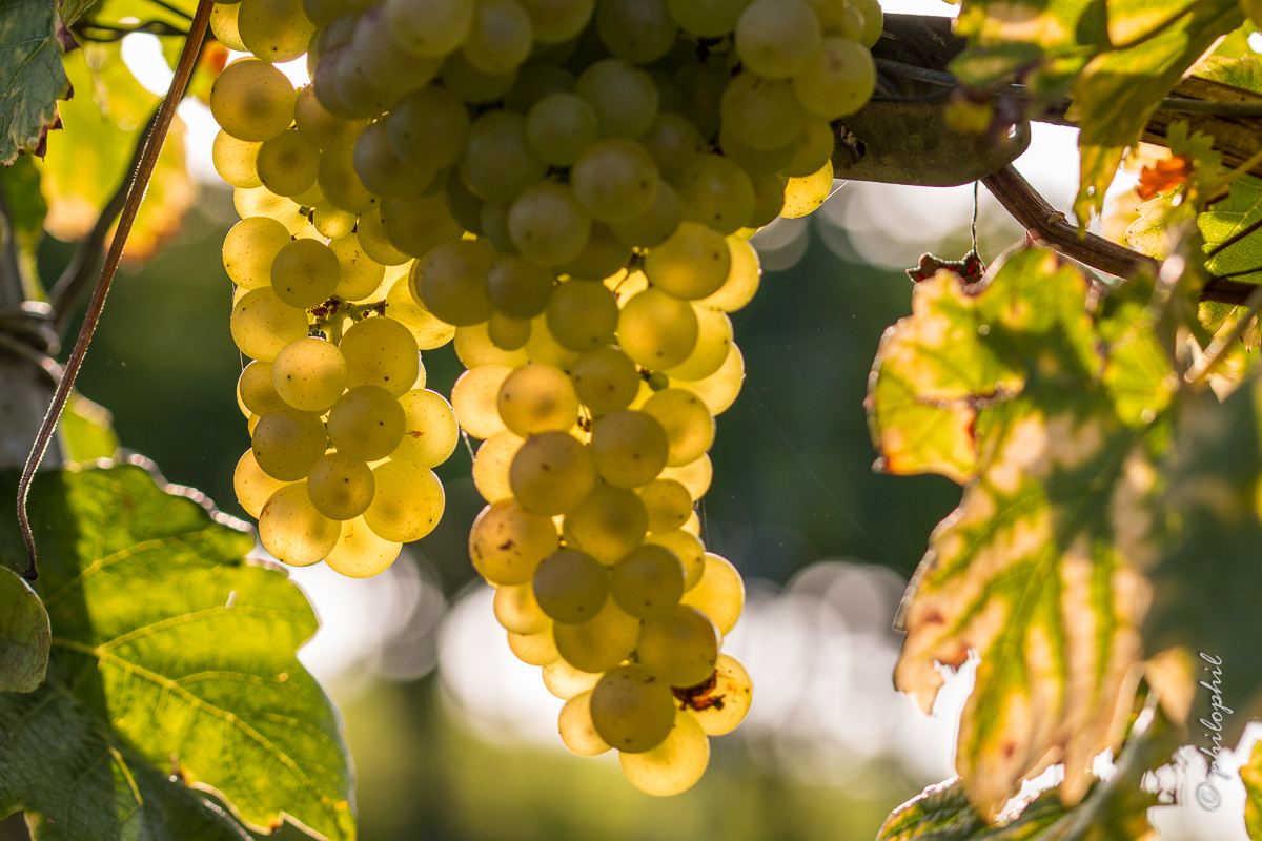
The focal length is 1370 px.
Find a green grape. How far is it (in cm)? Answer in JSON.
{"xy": [500, 158], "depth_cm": 22.9}
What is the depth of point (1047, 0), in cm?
22.2
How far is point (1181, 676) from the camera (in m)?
0.20
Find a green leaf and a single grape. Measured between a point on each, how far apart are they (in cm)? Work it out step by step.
Green leaf: at (1026, 511), depth ~ 21.9 cm
Single grape: at (632, 709), depth ~ 23.0 cm
Offset across the image ~ 7.2 cm
Depth offset = 23.0 - 21.9 = 1.1 cm
Straight-line distance = sqrt(offset across the image**2 + depth offset**2) = sqrt(7.2**2 + 1.1**2) = 7.3 cm
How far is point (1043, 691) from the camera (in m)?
0.22
